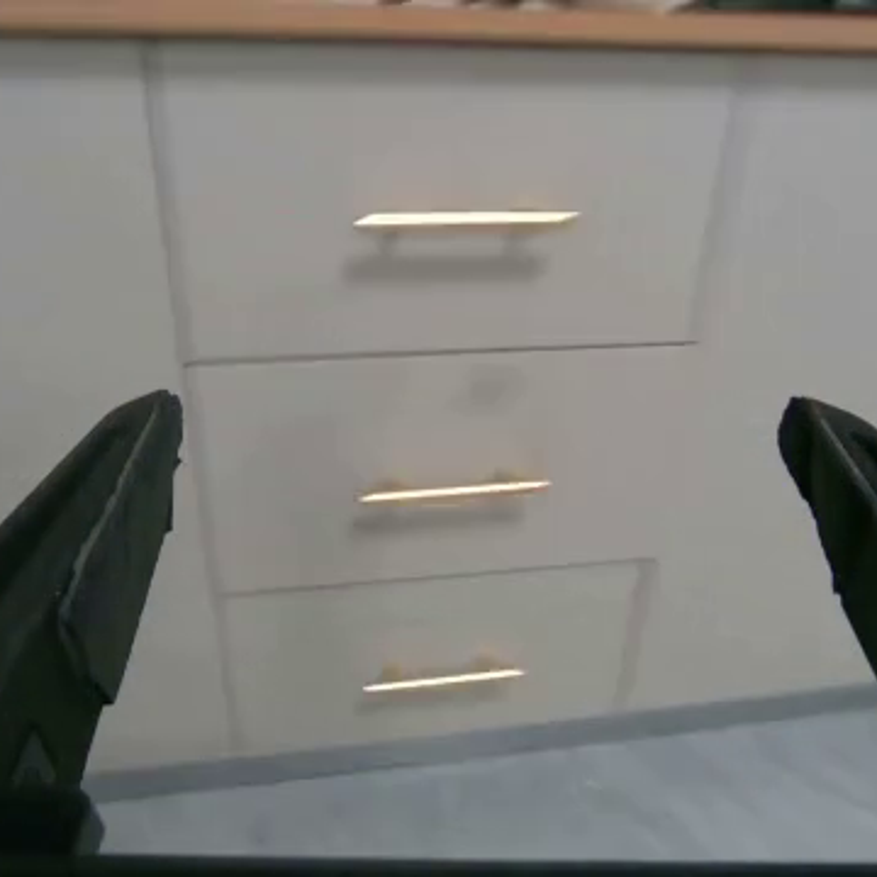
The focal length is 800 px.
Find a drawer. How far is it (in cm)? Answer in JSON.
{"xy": [315, 135], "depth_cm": 53.4}
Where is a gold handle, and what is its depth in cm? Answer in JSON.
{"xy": [444, 220], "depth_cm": 57.2}
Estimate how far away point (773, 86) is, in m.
0.575
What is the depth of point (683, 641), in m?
0.866
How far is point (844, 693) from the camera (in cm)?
100.5
